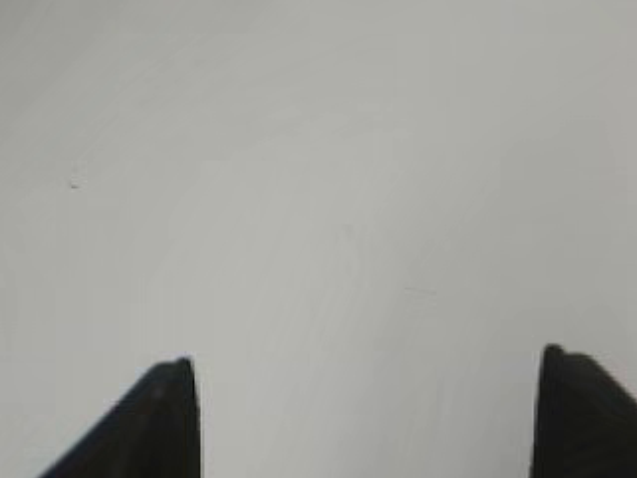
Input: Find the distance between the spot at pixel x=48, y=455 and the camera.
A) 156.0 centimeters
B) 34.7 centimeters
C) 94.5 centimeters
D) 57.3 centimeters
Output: B)
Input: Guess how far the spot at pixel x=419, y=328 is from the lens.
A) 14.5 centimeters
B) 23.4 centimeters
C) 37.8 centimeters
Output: C)
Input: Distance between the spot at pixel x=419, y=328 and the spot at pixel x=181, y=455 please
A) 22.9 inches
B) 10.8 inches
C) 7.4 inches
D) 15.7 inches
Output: B)
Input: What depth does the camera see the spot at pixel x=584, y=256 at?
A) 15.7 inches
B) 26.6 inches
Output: A)
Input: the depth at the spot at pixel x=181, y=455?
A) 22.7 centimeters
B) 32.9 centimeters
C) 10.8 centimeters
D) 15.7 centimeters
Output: C)
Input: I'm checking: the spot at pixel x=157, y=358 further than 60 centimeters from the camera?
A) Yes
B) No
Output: B)
